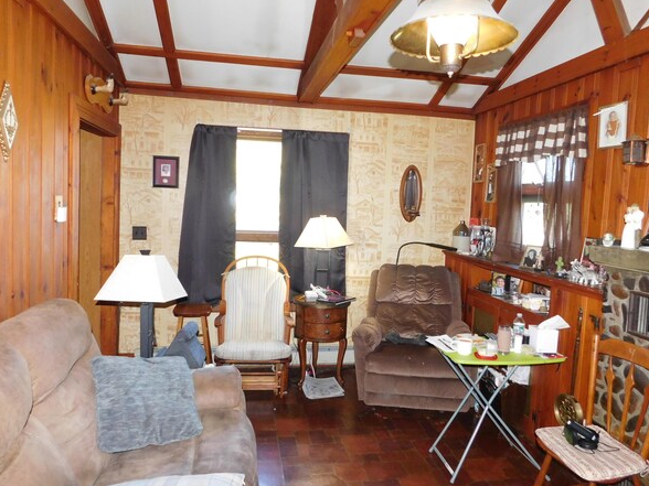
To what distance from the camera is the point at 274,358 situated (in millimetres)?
3601

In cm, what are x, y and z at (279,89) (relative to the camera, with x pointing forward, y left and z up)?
(428, 41, 142)

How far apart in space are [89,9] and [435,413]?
3808 millimetres

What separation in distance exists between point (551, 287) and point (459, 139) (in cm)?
211

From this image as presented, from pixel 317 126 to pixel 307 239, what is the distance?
4.23 feet

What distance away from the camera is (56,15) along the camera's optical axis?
263 cm

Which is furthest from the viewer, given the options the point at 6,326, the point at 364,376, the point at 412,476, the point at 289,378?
the point at 289,378

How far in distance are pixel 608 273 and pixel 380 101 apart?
103 inches

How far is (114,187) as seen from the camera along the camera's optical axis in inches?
161

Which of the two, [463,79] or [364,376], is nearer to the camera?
[364,376]

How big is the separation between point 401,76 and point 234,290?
2.39 meters

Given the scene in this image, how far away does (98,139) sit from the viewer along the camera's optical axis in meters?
4.02

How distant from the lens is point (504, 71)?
13.3 feet

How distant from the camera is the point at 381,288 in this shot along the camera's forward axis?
405 centimetres

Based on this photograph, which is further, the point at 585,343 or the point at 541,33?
the point at 541,33

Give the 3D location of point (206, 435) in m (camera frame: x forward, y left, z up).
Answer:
(2.17, 0.54, -0.89)

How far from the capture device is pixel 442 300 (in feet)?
13.2

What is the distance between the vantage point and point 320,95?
4.24 metres

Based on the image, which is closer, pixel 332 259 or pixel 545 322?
pixel 545 322

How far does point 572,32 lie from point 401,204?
2.02 metres

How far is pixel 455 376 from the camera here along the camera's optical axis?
3.35 meters

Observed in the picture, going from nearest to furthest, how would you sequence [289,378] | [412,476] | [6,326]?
[6,326] < [412,476] < [289,378]

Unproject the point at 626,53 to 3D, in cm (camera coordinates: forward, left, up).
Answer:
(280, -184, 116)
